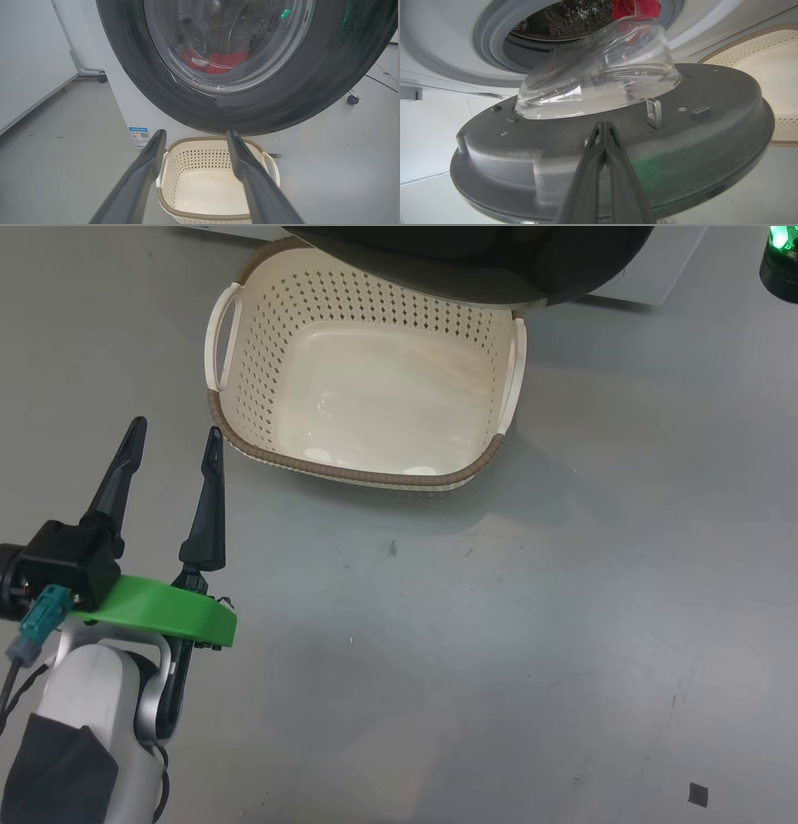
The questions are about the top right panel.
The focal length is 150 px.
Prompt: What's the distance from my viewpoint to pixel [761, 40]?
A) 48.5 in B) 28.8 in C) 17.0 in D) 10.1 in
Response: D

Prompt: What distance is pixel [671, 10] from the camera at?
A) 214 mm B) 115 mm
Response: A

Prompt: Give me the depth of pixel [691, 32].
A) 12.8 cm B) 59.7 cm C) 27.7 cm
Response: C

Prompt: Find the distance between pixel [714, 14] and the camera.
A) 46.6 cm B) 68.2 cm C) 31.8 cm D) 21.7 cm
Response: D

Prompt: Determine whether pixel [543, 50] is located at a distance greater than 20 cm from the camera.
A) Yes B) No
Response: A

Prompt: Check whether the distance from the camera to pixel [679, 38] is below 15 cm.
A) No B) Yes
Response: A

